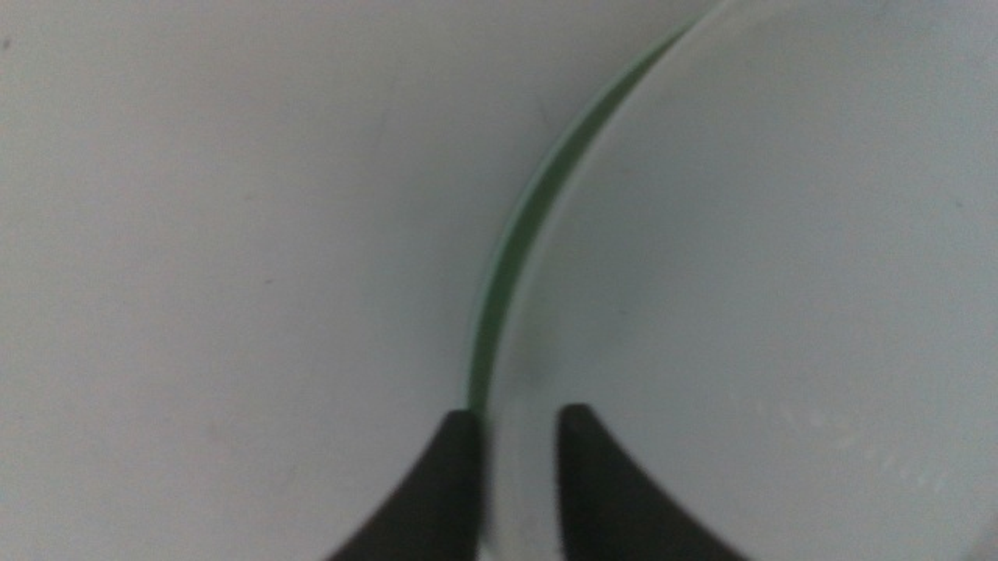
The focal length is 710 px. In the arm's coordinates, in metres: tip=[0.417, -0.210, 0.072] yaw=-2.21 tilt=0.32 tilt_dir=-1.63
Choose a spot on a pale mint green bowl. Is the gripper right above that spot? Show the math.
Pale mint green bowl: at (507, 267)
Where the gripper would land: (463, 381)
Gap right in the image ≈ 0.011 m
Gap up in the image ≈ 0.026 m
Image right, in the arm's axes = (cos(yaw), sin(yaw)) = (cos(-2.21), sin(-2.21)) = (-0.597, -0.803)
Image up, in the arm's axes = (-sin(yaw), cos(yaw)) = (0.803, -0.597)
Move = gap right * image right + gap up * image up = 0.011 * (-0.597, -0.803) + 0.026 * (0.803, -0.597) = (0.014, -0.024) m
New position = tip + move = (0.417, -0.210) + (0.014, -0.024) = (0.431, -0.234) m
Distance to move = sqrt(0.014^2 + (-0.024)^2) = 0.028 m
Lined up (within 0.02 m)? 0.028 >= 0.02, so no
